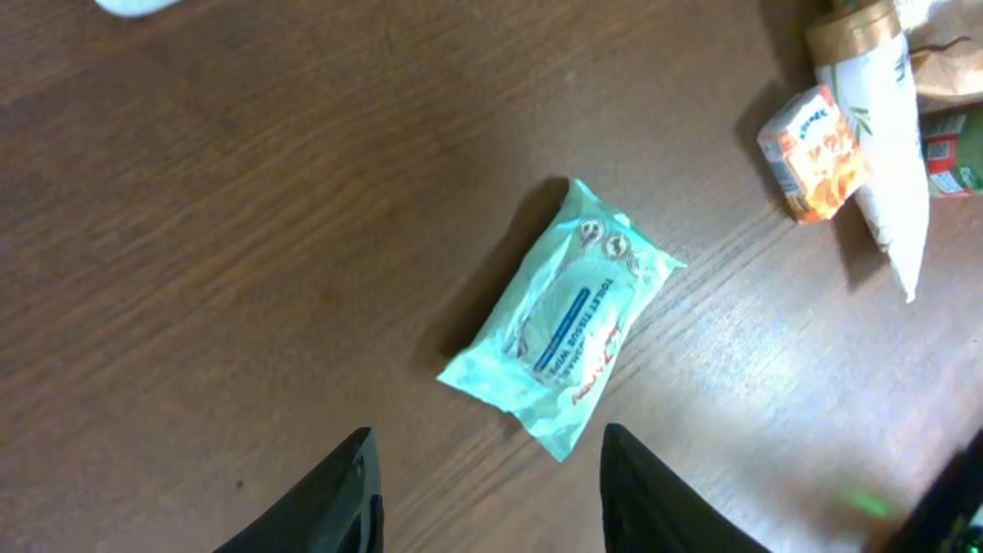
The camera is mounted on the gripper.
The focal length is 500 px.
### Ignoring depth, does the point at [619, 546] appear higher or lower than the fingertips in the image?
In the image, the point at [619, 546] appears lower than the fingertips.

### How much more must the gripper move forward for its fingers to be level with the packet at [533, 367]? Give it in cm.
About 13.6 centimeters, forward only.

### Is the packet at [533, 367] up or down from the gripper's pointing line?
It's down in the gripper's frame.

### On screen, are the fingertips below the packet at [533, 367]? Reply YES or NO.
YES.

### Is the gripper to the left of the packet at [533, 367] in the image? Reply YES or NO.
YES

